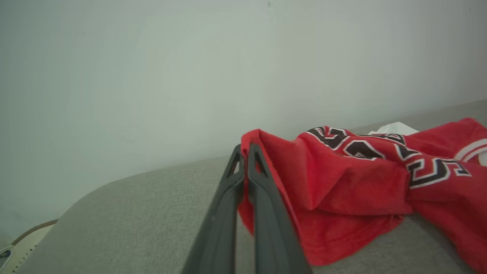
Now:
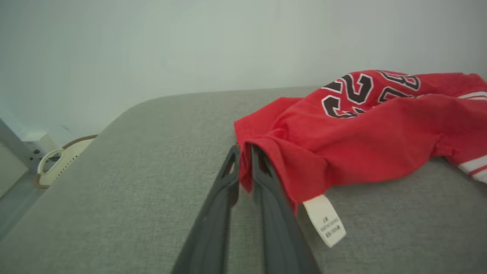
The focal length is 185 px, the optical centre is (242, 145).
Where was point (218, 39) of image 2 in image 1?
[173, 100]
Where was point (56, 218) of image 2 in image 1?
out of view
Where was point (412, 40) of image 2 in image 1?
[376, 84]
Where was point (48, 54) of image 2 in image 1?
out of view
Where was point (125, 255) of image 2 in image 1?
out of view
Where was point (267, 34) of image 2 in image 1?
[226, 91]
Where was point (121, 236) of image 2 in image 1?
out of view
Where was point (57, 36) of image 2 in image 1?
out of view
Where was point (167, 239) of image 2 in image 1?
out of view
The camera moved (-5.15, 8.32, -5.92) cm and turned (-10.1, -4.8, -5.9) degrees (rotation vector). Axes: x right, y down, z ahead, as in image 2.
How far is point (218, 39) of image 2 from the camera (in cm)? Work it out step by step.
Same point in image 1: (173, 100)
Lens distortion: small
Without the rotation = (173, 100) rotated by (10.1, 4.8, 5.9) degrees = (193, 59)
Disparity in x = 193 - 218 = -25 px
Pixels from centre = 193 - 242 = -49 px
Depth = (focal length × move right - pixels from centre × move ahead) / disparity = (185 × (-5.15) - (-49) × (-5.92)) / (-25) = (-952.75 - 290.08) / (-25) = -1242.83 / (-25) = 49.7 cm
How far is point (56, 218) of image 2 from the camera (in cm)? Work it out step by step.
Same point in image 1: out of view, so can't triangulate
Depth ≈ 18.2 cm
